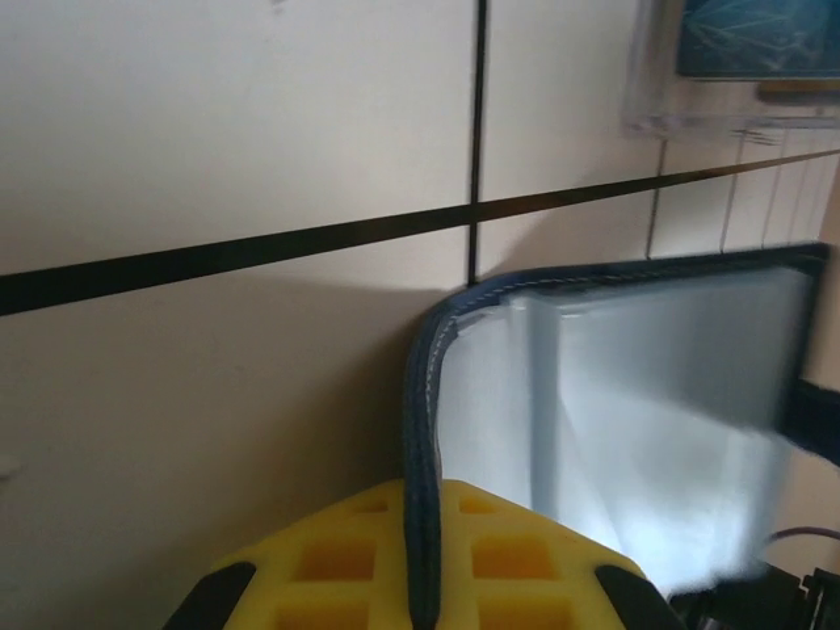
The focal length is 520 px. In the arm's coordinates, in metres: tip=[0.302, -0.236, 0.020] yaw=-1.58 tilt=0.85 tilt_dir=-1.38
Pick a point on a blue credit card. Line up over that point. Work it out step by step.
Blue credit card: at (730, 38)
Going straight down, the gripper lands at: (381, 482)
Gap right in the picture ≈ 0.103 m
Gap up in the picture ≈ 0.089 m
Picture right, in the arm's axes = (cos(yaw), sin(yaw)) = (cos(-1.58), sin(-1.58)) = (-0.009, -1.000)
Picture up, in the arm's axes = (-sin(yaw), cos(yaw)) = (1.000, -0.009)
Move = gap right * picture right + gap up * picture up = 0.103 * (-0.009, -1.000) + 0.089 * (1.000, -0.009) = (0.088, -0.104) m
New position = tip + move = (0.302, -0.236) + (0.088, -0.104) = (0.390, -0.340) m
Distance to move = sqrt(0.088^2 + (-0.104)^2) = 0.136 m
Lined up before moving (within 0.02 m)? 0.136 >= 0.02, so no
